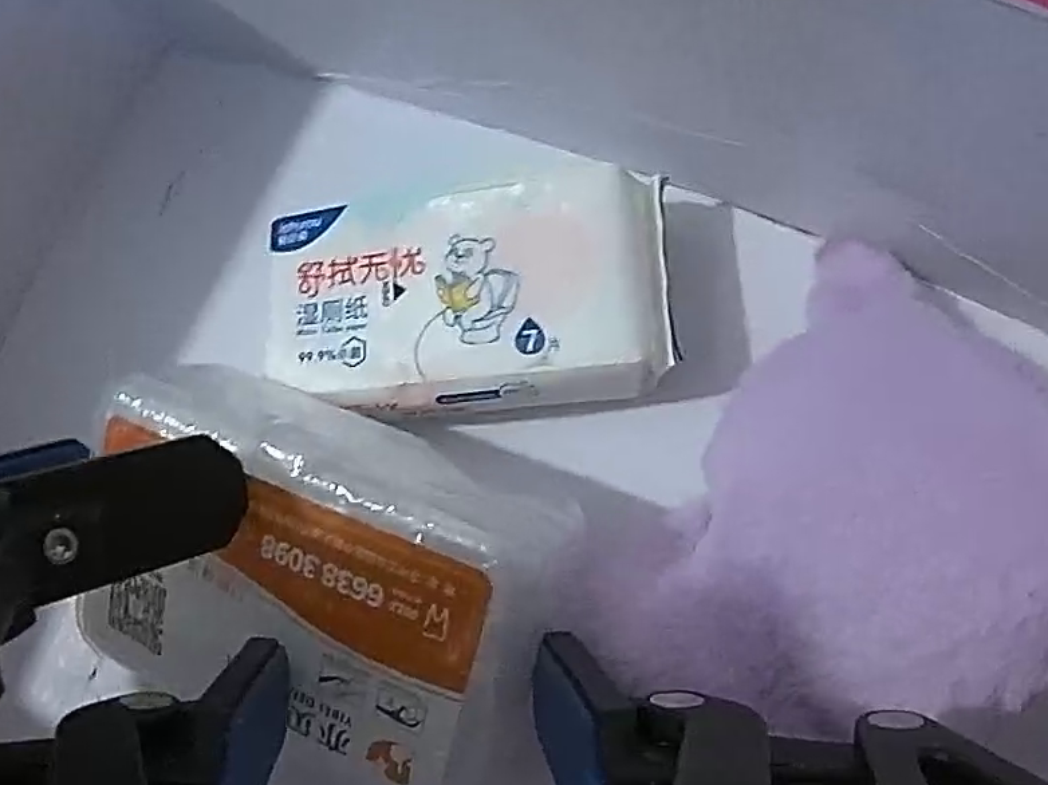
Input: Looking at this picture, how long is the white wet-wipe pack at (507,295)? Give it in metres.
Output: 0.076 m.
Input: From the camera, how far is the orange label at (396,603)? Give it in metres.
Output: 0.138 m.
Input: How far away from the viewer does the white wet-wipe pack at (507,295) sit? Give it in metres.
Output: 0.180 m.
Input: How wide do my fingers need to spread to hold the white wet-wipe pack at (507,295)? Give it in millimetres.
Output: 42 mm.
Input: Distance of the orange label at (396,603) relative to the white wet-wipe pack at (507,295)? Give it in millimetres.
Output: 66 mm.
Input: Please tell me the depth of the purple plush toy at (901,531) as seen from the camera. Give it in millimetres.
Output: 141 mm.
